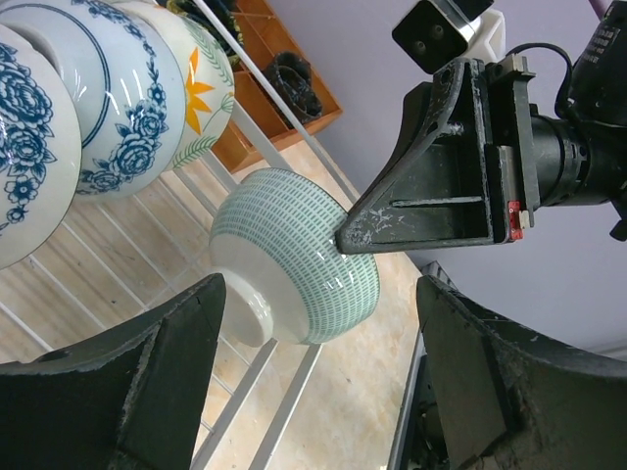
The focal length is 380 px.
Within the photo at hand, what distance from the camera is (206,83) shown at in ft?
0.823

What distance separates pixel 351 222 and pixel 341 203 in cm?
38.1

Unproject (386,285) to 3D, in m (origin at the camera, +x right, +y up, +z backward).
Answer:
(0.097, -0.071, -0.549)

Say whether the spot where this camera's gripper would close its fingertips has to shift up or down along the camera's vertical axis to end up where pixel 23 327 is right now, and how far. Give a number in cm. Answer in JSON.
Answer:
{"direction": "down", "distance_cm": 3.6}

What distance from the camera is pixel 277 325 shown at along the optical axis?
0.666 feet

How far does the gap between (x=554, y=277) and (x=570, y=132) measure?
0.495 meters

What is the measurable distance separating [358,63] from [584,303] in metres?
0.543

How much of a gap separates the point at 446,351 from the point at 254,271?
4.21 inches

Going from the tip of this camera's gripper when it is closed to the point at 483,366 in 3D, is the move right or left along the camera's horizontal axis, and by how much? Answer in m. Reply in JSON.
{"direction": "right", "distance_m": 0.037}

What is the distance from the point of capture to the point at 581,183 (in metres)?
0.230

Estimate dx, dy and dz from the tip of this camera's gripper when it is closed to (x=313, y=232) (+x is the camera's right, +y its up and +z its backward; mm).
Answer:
(-3, 21, -34)

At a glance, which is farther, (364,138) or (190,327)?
(364,138)

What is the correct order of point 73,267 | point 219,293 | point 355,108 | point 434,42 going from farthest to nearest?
point 355,108, point 73,267, point 434,42, point 219,293

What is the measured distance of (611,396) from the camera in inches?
1.91

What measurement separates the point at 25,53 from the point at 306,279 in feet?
0.511

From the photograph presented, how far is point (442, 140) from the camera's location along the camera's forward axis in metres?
0.204

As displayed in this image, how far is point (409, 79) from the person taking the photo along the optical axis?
56.1 centimetres

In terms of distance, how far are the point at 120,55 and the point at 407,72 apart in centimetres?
45.9

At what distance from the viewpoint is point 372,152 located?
0.636 metres

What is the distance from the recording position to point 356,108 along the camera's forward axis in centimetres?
60.9

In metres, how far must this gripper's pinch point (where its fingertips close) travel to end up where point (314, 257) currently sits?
0.035

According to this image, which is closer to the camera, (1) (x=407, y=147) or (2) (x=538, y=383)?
(2) (x=538, y=383)

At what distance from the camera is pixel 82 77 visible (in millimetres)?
179

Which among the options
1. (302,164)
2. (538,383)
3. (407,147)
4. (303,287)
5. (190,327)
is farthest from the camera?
(302,164)

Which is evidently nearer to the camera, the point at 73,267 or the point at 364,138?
the point at 73,267

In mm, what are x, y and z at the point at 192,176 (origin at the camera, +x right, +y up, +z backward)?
(-126, 59, -381)

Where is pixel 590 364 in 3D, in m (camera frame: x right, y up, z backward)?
(0.046, -0.022, -0.065)
